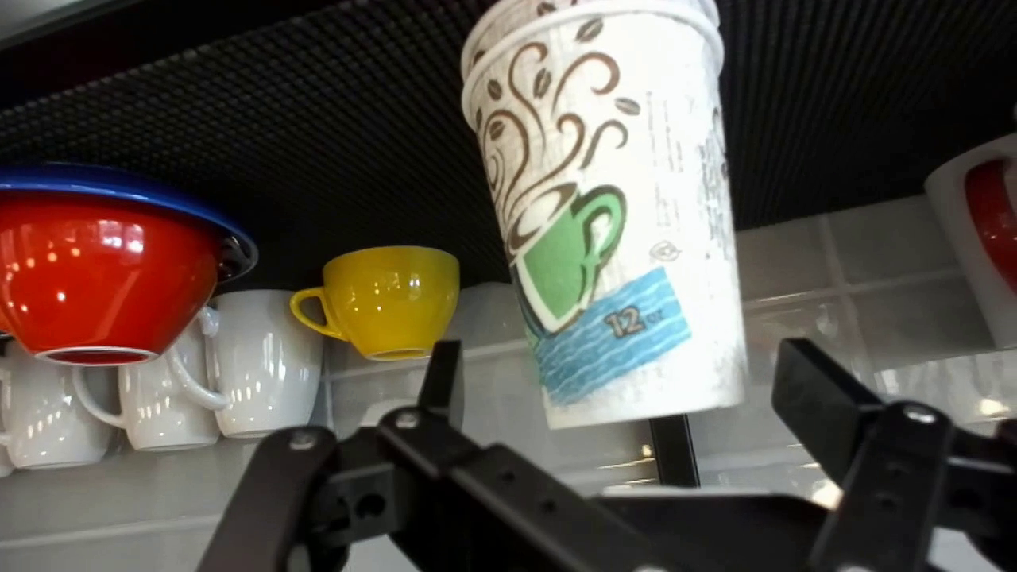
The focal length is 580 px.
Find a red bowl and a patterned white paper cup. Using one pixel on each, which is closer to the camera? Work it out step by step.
Red bowl: at (103, 270), depth ≈ 23.1 cm
Patterned white paper cup: at (620, 237), depth ≈ 15.6 cm
Compare the depths: 15.6 < 23.1
Closer to the camera: patterned white paper cup
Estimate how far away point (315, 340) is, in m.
0.449
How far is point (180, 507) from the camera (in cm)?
50.2
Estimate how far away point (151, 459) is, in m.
0.517
